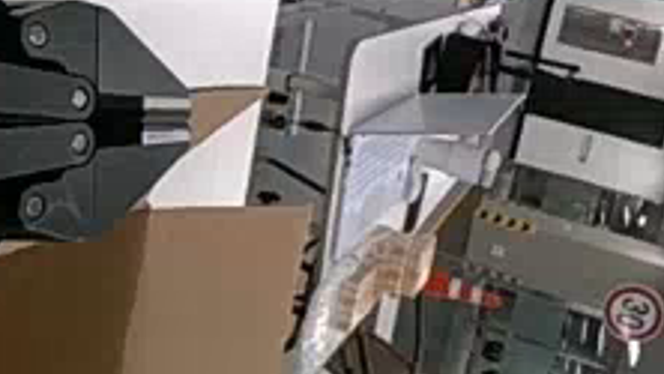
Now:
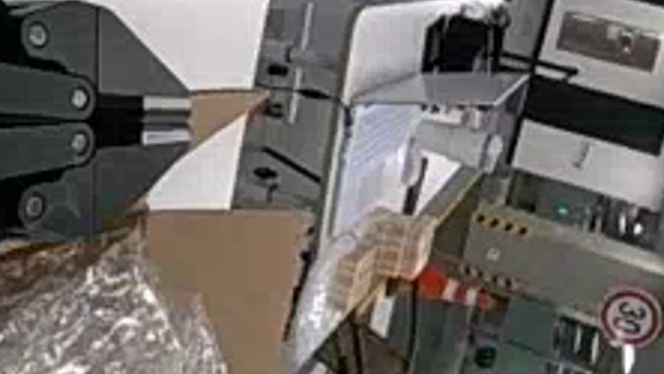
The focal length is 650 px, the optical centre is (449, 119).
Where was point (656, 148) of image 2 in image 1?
[659, 140]
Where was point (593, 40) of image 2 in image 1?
[595, 34]
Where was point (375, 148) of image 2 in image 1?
[375, 171]
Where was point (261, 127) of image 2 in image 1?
[265, 137]
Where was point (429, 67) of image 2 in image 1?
[427, 86]
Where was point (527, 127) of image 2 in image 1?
[530, 122]
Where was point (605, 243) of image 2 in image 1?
[609, 237]
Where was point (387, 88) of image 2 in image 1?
[386, 114]
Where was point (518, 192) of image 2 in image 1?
[522, 187]
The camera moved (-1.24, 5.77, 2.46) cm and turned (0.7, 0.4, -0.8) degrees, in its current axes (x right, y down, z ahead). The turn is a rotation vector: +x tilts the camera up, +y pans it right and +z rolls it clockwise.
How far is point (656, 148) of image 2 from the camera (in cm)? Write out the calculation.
In image 1: (659, 140)
Lens distortion: small
Without the rotation = (659, 140) rotated by (-0.7, -0.4, 0.8) degrees = (654, 151)
Disparity in y = 151 − 148 = 3 px, too small to triangulate
Depth by eye ≈ 888.3 cm
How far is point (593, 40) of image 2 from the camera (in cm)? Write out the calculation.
In image 1: (595, 34)
Lens distortion: small
Without the rotation = (595, 34) rotated by (-0.7, -0.4, 0.8) degrees = (591, 44)
Disparity in y = 44 − 40 = 4 px, too small to triangulate
Depth by eye ≈ 888.2 cm
